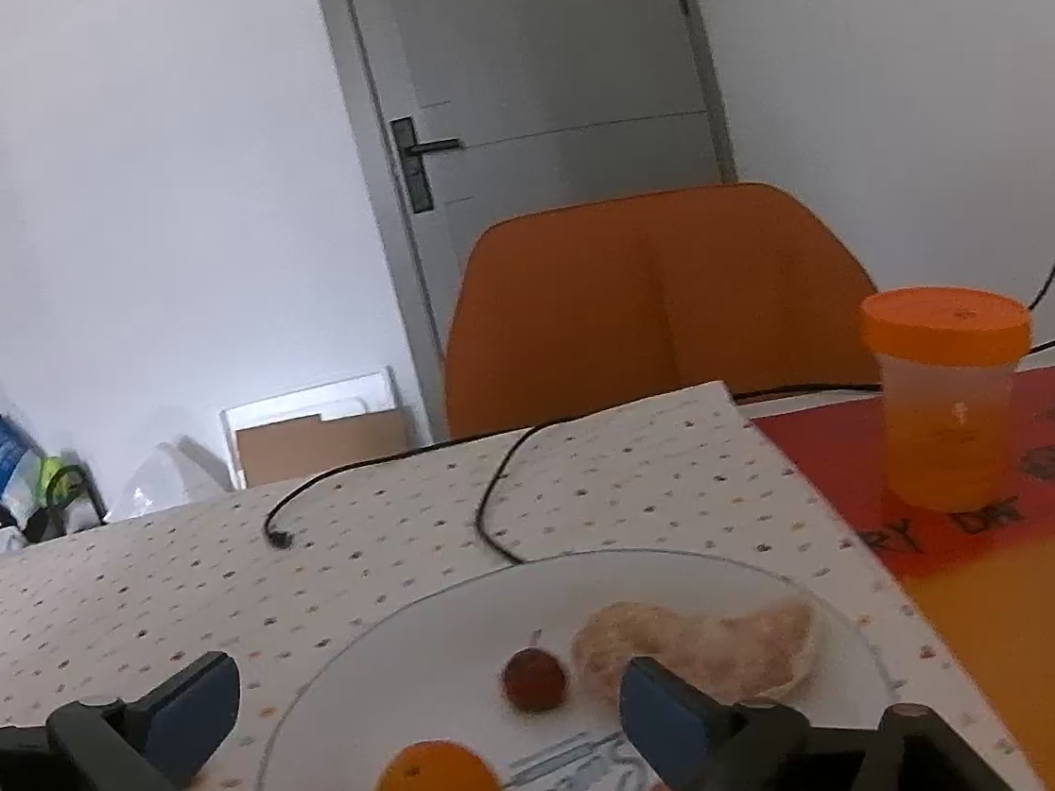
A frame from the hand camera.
Operator: Suppose someone at the camera is told the dark red cherry @ (534,679) is rightward of the orange-lidded jar. Were they told the truth? Answer in JSON.
Robot: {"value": "no"}
Operator: Sliding the dark red cherry @ (534,679) away from the orange-lidded jar? Push it left or right, as the camera sees it? Answer in JSON.
Robot: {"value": "left"}
Operator: If this photo were flipped upside down, would the dark red cherry @ (534,679) appear above the orange-lidded jar? Answer in JSON.
Robot: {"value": "yes"}
Operator: If pixels are streamed from the bottom row upward, does the orange-lidded jar arrive before the dark red cherry @ (534,679)? Answer in JSON.
Robot: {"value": "no"}
Operator: To drag the white plate @ (369,675) toward the middle of the image, which side of it do you hold, right or left? Answer in JSON.
Robot: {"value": "right"}
